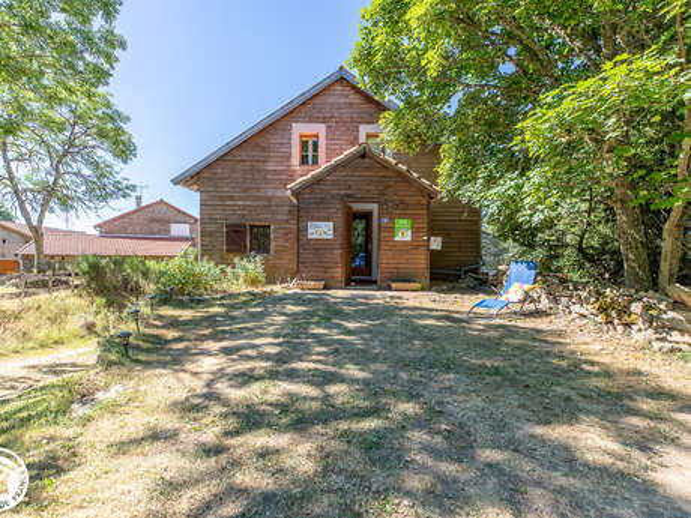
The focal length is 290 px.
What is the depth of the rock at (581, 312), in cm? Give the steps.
Edge pixels: (570, 305), (588, 317)
True size: about 37.1 cm
Apparent size = sqrt((588 - 570)^2 + (317 - 305)^2) = 22 px
Depth = focal length * true size / apparent size = 290 * 37.1 / 22 = 489.0 cm
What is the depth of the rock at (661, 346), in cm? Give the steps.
Edge pixels: (650, 345), (672, 348)
True size: about 29.9 cm
Apparent size = sqrt((672 - 650)^2 + (348 - 345)^2) = 22 px
Depth = focal length * true size / apparent size = 290 * 29.9 / 22 = 394.1 cm
